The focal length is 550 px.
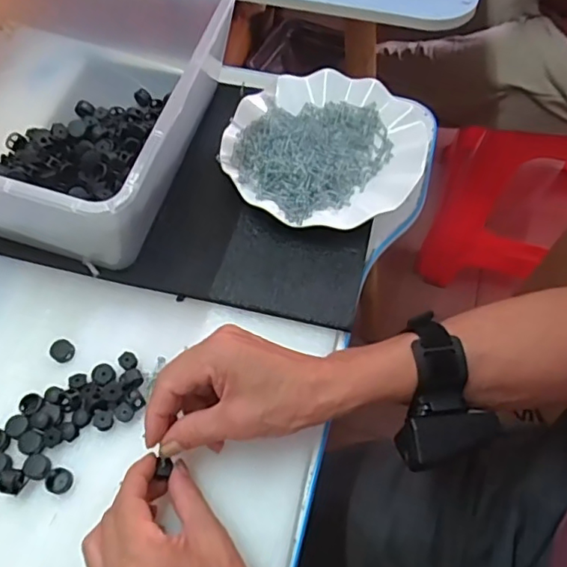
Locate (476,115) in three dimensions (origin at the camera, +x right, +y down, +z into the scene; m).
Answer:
(0.304, -0.268, 0.853)

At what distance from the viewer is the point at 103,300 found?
473 millimetres

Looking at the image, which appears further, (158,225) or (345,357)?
(158,225)

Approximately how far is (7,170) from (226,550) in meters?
0.359

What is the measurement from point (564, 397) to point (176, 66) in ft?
1.597

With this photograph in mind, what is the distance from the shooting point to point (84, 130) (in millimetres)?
505

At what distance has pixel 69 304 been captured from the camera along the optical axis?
0.470 m

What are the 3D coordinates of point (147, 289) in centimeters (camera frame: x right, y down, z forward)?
(-11.6, 0.3, 47.7)

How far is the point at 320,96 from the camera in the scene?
54.9 cm

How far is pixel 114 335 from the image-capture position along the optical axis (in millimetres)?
459

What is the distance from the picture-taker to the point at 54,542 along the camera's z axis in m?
0.387

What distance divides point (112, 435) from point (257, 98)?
1.102 feet

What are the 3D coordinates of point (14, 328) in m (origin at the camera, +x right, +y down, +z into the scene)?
(-0.221, 0.035, 0.461)

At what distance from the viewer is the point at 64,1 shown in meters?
0.589

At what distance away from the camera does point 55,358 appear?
44.5 cm

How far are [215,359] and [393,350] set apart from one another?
0.411 ft

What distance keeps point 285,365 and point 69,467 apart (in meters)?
0.177

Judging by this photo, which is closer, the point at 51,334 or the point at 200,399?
the point at 200,399

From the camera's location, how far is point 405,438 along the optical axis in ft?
1.261

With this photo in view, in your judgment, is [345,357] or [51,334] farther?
[51,334]

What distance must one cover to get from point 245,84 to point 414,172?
0.715 feet
